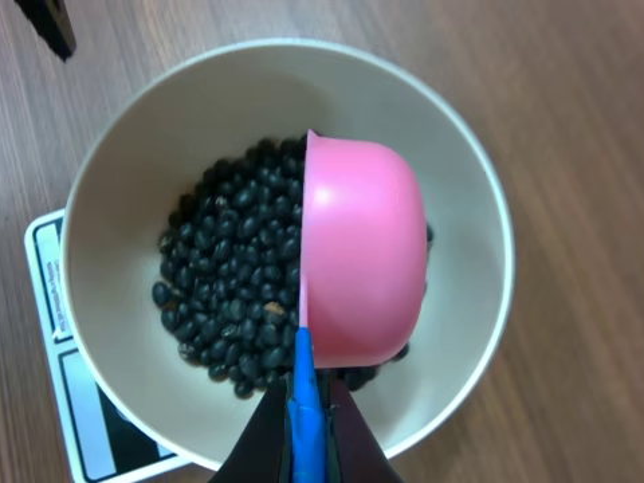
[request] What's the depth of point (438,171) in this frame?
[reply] 19.6 centimetres.
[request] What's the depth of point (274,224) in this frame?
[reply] 20.6 centimetres.
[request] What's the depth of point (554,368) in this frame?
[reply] 26.0 centimetres.
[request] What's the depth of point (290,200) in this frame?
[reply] 21.1 centimetres.
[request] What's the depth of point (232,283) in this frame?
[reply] 20.0 centimetres.
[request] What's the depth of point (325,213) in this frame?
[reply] 11.7 centimetres.
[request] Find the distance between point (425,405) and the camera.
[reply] 16.0 centimetres.
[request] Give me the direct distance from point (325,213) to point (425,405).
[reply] 8.9 centimetres.
